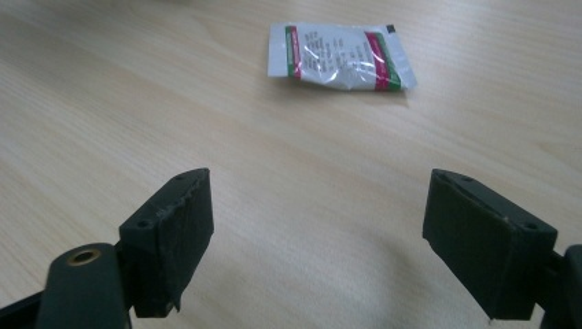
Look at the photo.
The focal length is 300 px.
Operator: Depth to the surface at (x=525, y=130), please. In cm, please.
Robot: About 15.0 centimeters
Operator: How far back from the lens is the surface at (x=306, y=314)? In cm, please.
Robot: About 10.4 centimeters
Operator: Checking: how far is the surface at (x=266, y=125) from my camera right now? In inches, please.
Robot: About 6.1 inches
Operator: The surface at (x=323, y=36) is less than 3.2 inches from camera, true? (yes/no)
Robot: No
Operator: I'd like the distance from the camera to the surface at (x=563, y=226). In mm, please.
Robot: About 120 millimeters
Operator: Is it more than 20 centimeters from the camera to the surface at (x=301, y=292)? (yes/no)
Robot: No
